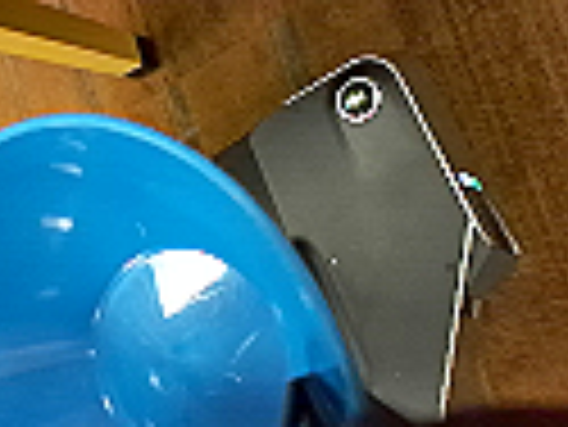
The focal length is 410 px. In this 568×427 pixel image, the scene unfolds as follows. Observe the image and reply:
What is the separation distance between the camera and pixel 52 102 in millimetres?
1209

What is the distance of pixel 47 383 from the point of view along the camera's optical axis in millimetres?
170

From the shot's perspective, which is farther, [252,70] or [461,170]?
[252,70]

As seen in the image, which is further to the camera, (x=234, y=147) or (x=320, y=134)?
(x=234, y=147)

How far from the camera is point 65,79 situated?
45.93 inches

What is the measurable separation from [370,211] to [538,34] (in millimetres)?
428

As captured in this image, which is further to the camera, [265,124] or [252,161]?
[252,161]

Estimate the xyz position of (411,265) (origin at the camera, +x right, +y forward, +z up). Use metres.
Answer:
(0.151, 0.501, -0.063)

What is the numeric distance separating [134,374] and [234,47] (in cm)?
85.0

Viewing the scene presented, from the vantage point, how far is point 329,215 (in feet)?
1.804

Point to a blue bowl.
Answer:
[93,297]

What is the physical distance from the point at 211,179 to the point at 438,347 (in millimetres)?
455

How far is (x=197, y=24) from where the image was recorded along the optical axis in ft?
3.079

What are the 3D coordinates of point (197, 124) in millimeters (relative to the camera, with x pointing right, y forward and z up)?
(-209, 981, 215)

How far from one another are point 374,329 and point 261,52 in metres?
0.628

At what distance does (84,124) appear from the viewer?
0.389 ft

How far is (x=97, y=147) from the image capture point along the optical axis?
12.9cm

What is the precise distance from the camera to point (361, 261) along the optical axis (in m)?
0.531
